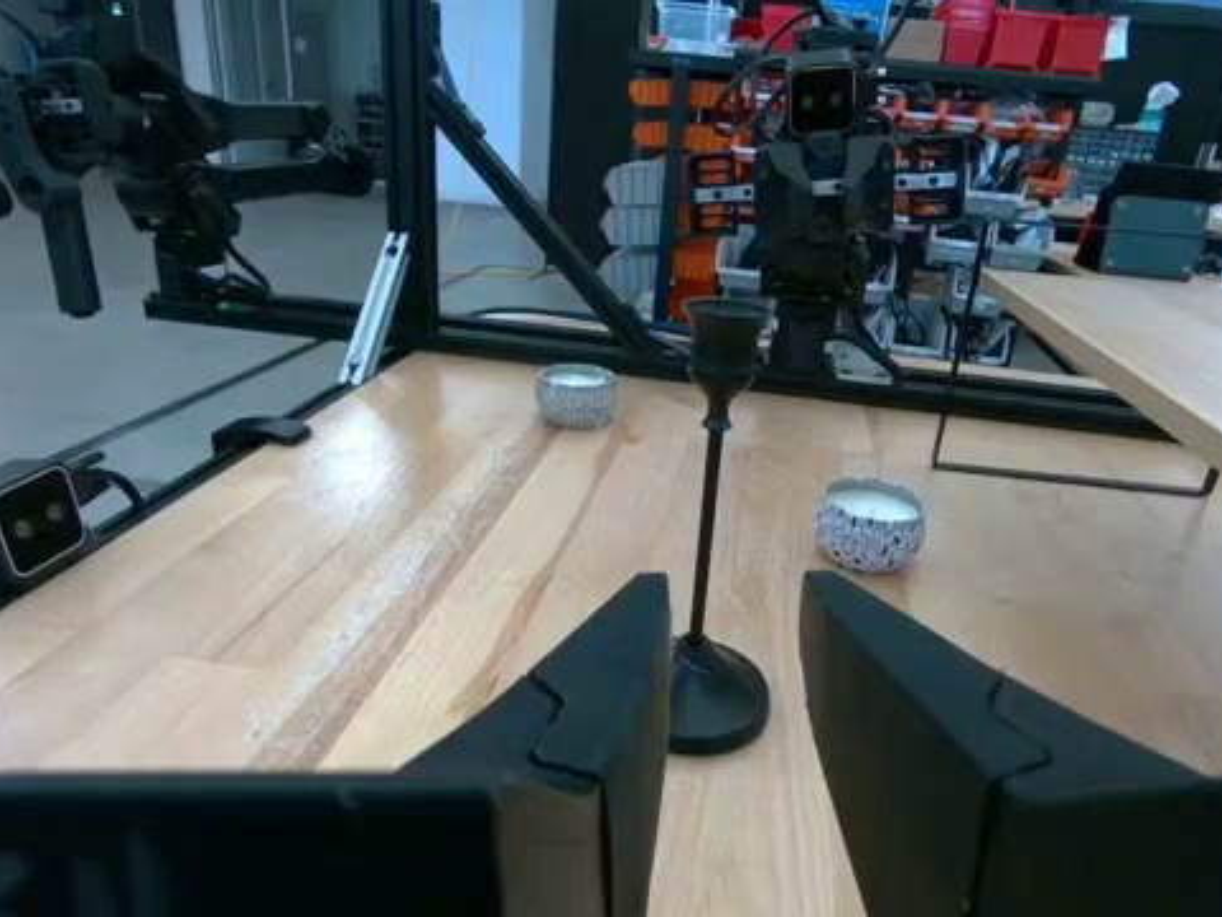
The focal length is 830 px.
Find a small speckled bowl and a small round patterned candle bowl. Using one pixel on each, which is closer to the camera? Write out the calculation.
Small speckled bowl: pixel (574, 383), depth ≈ 62.1 cm
Small round patterned candle bowl: pixel (871, 513), depth ≈ 45.1 cm
Compare the depths: 45.1 < 62.1
Closer: small round patterned candle bowl
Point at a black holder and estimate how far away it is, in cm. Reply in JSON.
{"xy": [719, 686], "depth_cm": 34.5}
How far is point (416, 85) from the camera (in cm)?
69.2
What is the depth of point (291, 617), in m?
0.383
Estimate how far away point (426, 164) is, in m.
0.718
